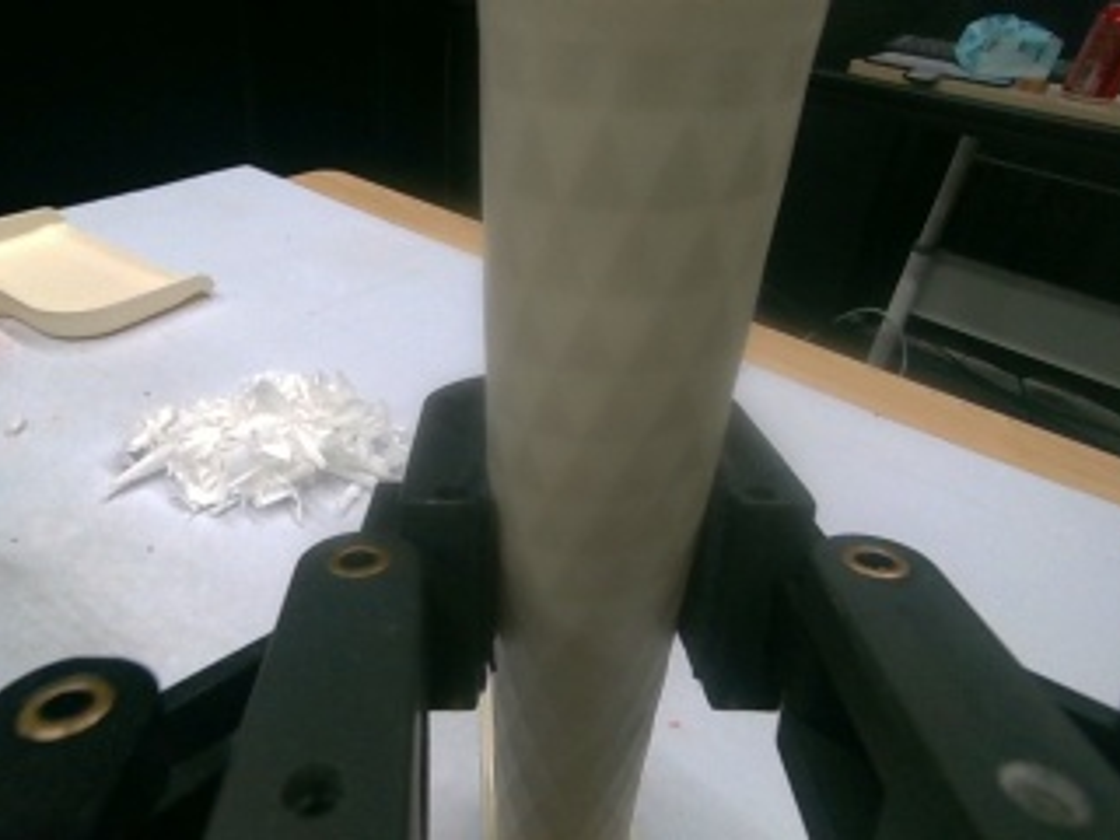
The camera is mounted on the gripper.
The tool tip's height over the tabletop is 16.2 cm.
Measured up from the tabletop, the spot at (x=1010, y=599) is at 0.0 cm.
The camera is 23.0 cm above the tabletop.
